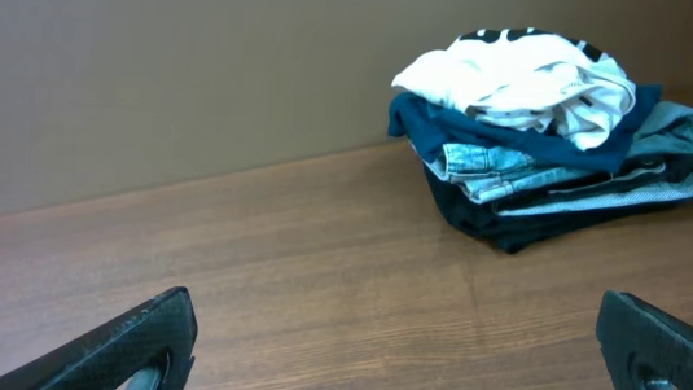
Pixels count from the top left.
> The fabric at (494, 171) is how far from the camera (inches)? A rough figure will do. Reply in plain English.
The fabric at (494, 171) is at a depth of 16 in.
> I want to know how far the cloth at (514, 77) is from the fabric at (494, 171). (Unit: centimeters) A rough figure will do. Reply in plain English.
The 3D distance between the cloth at (514, 77) and the fabric at (494, 171) comes to 9 cm.
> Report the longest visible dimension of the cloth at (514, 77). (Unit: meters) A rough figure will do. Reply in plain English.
A ruler laid along the cloth at (514, 77) would read about 0.21 m.
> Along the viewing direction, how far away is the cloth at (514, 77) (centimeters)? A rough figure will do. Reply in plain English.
In camera coordinates, the cloth at (514, 77) has a depth of 41 cm.
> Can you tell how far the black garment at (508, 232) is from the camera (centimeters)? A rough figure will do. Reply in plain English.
Along the camera's viewing axis, the black garment at (508, 232) is 39 cm out.
